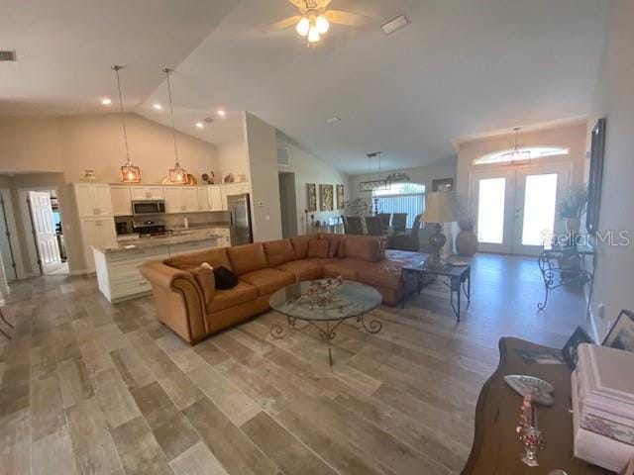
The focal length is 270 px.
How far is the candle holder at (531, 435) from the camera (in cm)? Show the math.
Endpoints: (524, 396), (536, 466)
Physical span ≈ 22.5 cm
Span in the image = √((536 − 524)² + (466 − 396)²) = 71 px
Depth = focal length × physical span / span in the image = 270 × 22.5 / 71 = 85.6 cm
